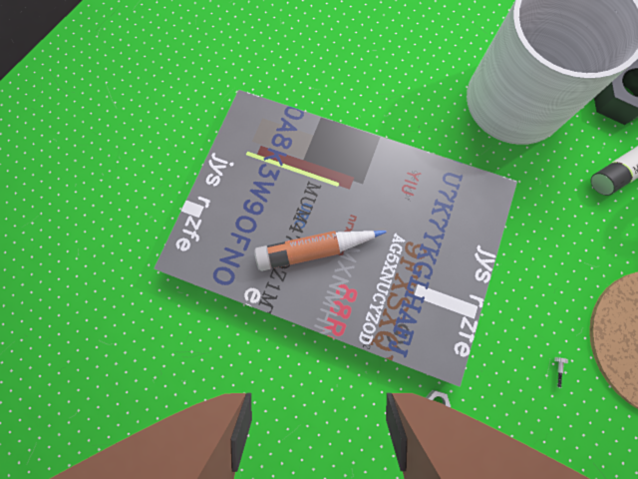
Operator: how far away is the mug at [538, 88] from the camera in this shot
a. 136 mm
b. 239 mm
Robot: b
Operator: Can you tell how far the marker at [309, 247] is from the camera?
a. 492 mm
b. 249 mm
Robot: b
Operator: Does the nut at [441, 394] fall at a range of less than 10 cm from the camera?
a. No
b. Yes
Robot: a
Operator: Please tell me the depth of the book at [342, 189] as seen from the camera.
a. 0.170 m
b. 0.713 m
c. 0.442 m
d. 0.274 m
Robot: d
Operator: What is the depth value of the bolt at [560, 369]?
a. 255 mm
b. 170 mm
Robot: a
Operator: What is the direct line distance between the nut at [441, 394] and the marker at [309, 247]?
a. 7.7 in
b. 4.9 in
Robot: b
